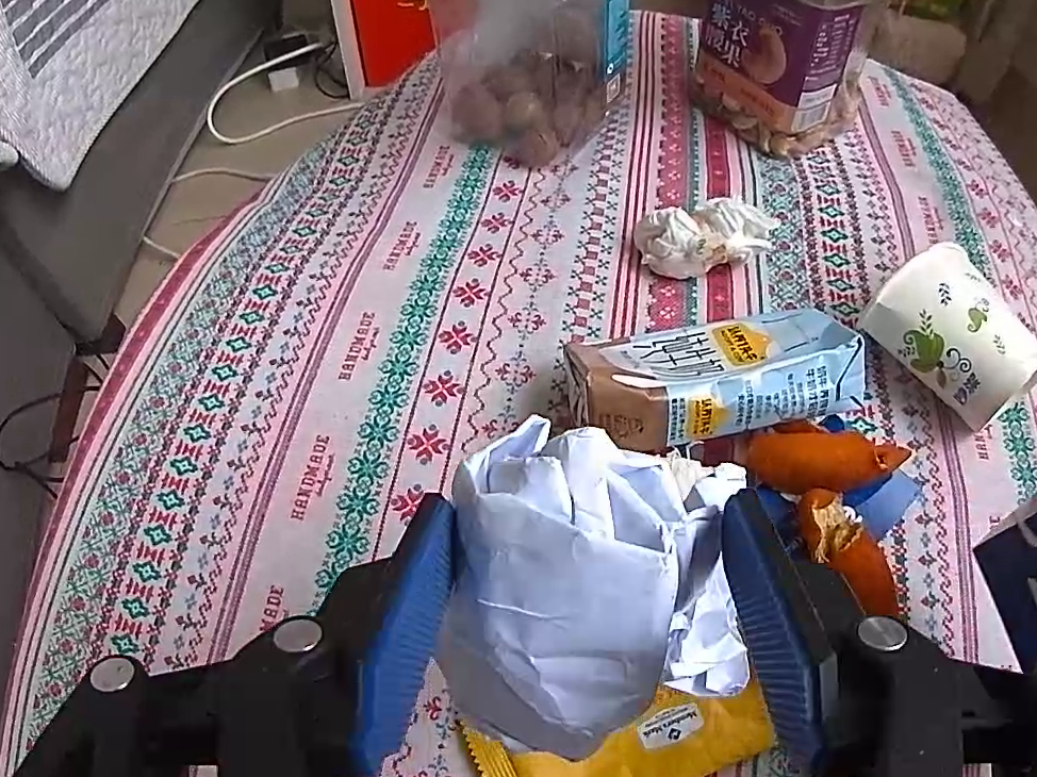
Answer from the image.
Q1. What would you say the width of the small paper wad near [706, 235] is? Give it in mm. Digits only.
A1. 34

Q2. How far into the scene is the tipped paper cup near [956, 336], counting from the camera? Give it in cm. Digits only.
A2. 26.7

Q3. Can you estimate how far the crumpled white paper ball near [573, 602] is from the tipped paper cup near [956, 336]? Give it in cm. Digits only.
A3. 24.1

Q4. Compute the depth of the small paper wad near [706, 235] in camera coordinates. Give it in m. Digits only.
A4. 0.316

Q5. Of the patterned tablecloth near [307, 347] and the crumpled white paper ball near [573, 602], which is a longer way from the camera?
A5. patterned tablecloth

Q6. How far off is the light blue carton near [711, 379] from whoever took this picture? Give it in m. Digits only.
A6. 0.248

